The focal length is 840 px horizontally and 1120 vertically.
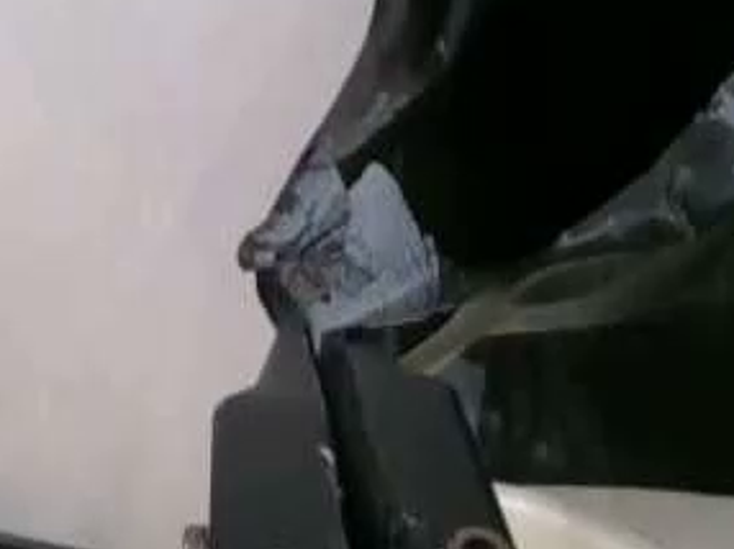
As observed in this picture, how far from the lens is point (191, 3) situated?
54.7 cm

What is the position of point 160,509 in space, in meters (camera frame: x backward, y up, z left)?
(-0.698, -0.152, 0.179)

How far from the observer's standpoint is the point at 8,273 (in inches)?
26.75

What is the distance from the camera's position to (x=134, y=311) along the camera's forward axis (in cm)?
64.2

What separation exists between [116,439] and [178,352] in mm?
107

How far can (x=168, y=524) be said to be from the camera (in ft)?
2.289

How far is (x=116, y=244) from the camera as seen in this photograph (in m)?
0.628

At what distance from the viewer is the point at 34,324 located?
68.6 centimetres

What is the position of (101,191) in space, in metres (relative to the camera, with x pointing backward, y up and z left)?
(-0.618, 0.048, 0.203)

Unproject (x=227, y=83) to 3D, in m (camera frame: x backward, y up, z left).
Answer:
(-0.555, 0.095, 0.095)

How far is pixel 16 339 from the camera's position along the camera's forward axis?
2.298 feet

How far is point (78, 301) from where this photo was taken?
26.06 inches

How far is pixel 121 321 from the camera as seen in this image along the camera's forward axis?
651 mm
